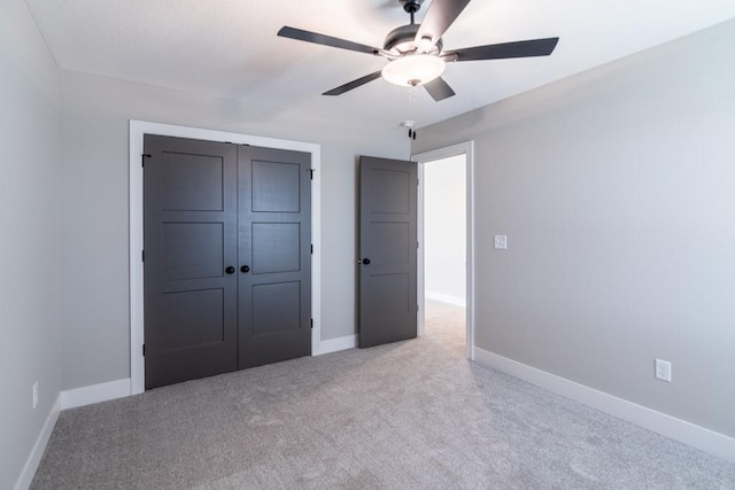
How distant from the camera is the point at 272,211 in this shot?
138 inches

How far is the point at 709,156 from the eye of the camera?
2188mm

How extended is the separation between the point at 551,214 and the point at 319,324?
2.42 meters

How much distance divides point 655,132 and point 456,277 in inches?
167

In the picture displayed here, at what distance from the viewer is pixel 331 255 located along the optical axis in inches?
155

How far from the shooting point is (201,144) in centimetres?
315

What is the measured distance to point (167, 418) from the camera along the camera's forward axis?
2.55 m

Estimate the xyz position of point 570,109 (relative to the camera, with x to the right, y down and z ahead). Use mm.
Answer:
(1569, -1049, 2863)

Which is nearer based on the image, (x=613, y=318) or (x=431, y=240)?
(x=613, y=318)

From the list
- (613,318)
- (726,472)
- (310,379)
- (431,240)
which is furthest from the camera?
(431,240)

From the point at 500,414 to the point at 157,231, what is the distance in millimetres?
2967

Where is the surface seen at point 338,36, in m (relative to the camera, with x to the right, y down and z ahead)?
(-0.18, -1.27, 2.25)

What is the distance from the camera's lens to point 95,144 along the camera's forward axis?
9.17ft

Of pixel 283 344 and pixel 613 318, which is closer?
pixel 613 318

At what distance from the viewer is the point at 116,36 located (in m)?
2.25

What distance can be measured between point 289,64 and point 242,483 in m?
2.61

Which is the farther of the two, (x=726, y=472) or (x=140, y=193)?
(x=140, y=193)

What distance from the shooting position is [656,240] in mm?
2410

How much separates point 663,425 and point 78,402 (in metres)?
4.06

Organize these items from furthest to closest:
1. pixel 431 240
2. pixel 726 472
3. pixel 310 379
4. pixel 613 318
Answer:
pixel 431 240
pixel 310 379
pixel 613 318
pixel 726 472

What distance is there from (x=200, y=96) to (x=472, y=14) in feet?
7.63

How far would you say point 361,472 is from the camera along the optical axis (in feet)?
6.49

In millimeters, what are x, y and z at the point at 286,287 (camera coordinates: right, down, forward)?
(-796, 418, 3637)
